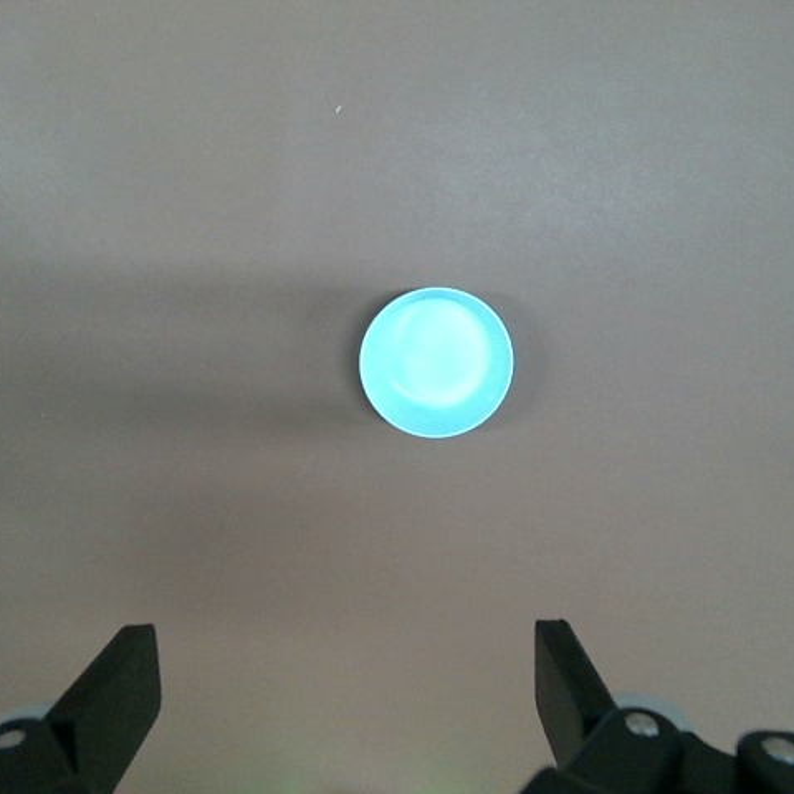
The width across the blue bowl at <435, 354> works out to 4.8in.
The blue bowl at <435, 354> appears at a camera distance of 21.1in.
